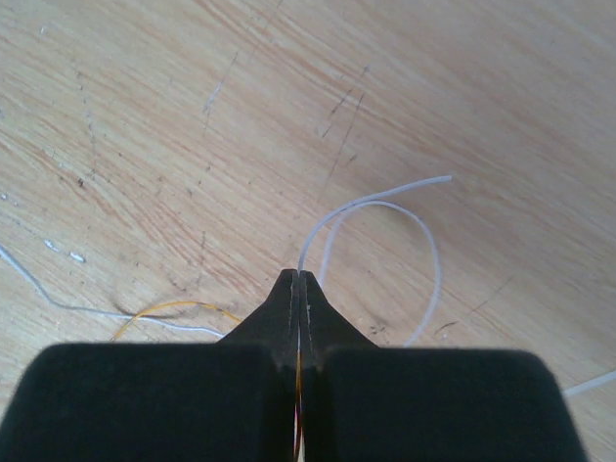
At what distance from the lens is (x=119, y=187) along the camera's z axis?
213mm

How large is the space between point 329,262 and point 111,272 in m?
0.124

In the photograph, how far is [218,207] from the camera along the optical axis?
0.714 feet

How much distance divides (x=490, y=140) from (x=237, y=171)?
149mm

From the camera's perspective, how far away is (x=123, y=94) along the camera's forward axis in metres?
0.207

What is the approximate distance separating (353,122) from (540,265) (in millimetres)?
146

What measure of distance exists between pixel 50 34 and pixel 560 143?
29.3 centimetres

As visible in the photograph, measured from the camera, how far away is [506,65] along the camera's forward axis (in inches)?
8.67

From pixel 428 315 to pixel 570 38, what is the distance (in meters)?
0.182

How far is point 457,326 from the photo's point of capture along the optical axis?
23.6 cm

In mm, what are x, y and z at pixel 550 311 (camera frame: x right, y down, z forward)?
(153, 51, 239)

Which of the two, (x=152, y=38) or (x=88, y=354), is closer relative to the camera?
(x=88, y=354)

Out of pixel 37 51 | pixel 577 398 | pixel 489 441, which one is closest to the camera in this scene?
pixel 489 441

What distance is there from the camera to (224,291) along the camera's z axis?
0.732 ft

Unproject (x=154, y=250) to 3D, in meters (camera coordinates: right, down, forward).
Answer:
(-0.087, 0.011, 0.218)

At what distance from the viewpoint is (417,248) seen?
22.9cm

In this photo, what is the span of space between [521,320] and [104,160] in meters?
0.266

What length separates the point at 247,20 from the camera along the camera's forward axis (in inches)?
8.18

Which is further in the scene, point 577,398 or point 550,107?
point 577,398

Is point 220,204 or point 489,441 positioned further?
point 220,204

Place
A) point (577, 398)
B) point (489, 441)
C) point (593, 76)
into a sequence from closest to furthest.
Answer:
point (489, 441), point (593, 76), point (577, 398)

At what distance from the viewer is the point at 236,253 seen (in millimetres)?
221

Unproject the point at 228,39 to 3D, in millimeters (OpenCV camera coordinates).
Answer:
(-43, -104, 208)
